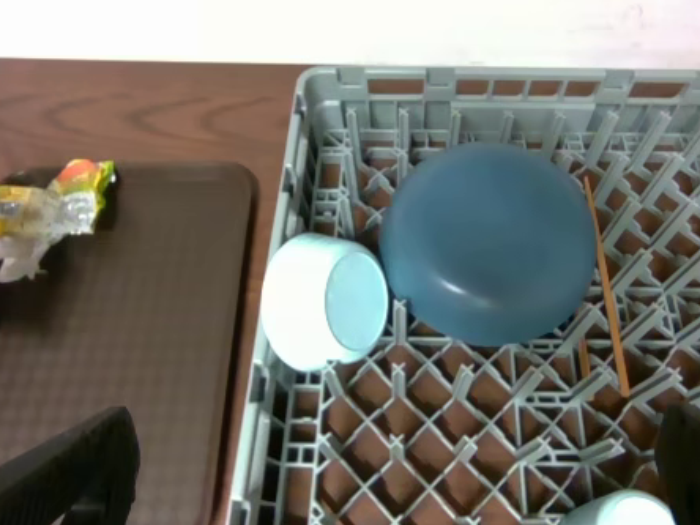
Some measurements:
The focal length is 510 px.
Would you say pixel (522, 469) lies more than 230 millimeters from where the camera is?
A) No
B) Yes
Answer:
B
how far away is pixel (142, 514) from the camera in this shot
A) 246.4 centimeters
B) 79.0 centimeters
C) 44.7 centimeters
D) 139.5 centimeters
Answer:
C
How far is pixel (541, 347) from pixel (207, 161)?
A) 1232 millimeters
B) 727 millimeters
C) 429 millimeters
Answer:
C
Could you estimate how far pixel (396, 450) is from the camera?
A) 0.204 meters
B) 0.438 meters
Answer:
B
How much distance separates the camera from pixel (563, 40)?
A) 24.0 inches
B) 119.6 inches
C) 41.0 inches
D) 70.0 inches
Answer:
A
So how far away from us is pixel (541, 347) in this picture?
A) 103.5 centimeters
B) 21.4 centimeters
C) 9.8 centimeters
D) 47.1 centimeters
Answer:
D
